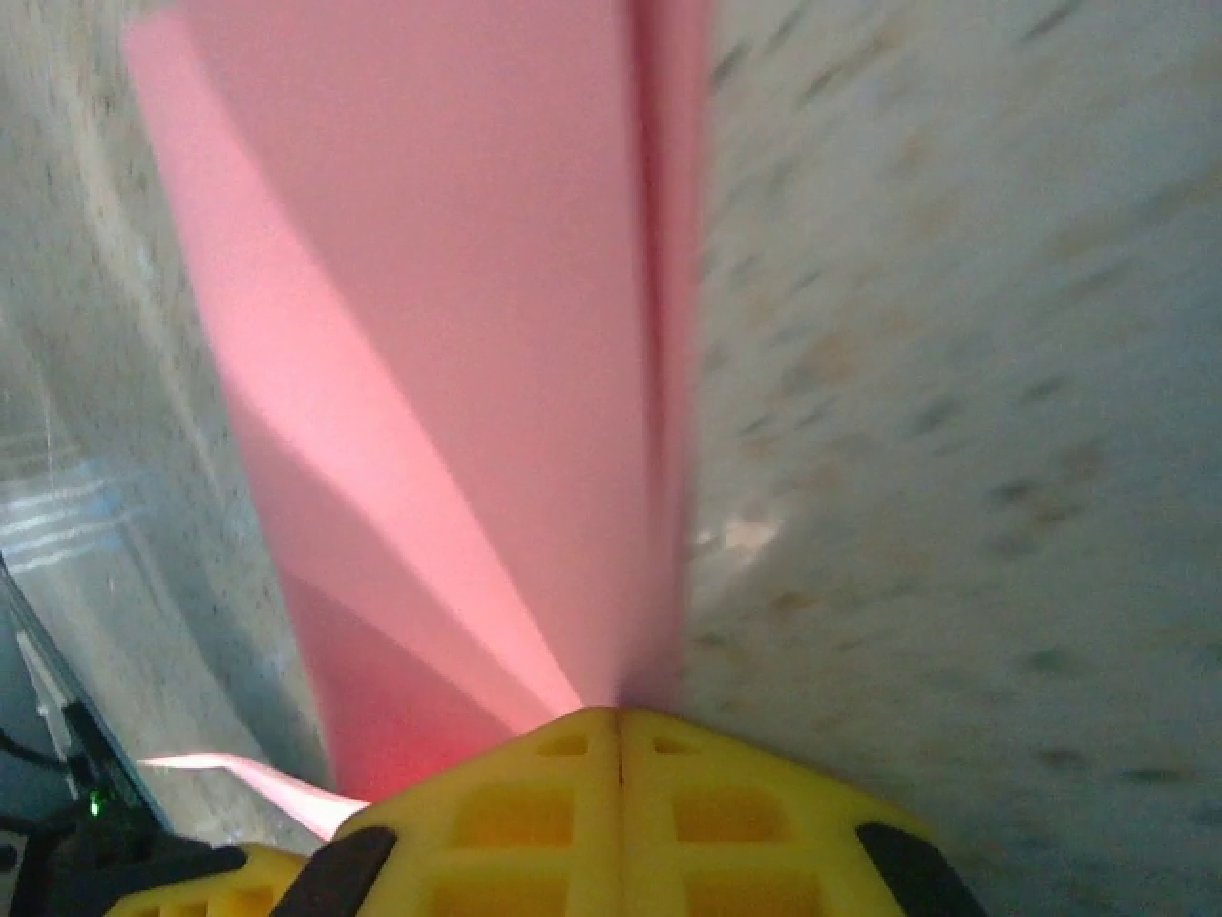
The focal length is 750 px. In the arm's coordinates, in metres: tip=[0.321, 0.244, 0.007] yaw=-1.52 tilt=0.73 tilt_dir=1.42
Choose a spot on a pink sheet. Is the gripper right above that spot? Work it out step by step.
Pink sheet: at (434, 199)
Spot straight below the gripper: (630, 739)
Error right in the image: about -0.029 m
Error up in the image: about 0.065 m
Image right, in the arm's axes = (cos(yaw), sin(yaw)) = (cos(-1.52), sin(-1.52)) = (0.051, -0.999)
Image up, in the arm's axes = (-sin(yaw), cos(yaw)) = (0.999, 0.051)
Move = error right * image right + error up * image up = -0.029 * (0.051, -0.999) + 0.065 * (0.999, 0.051) = (0.063, 0.032) m
New position = tip + move = (0.321, 0.244) + (0.063, 0.032) = (0.384, 0.276) m
Length of the move = sqrt(0.063^2 + 0.032^2) = 0.071 m
Lined up (within 0.02 m)? 0.071 >= 0.02, so no
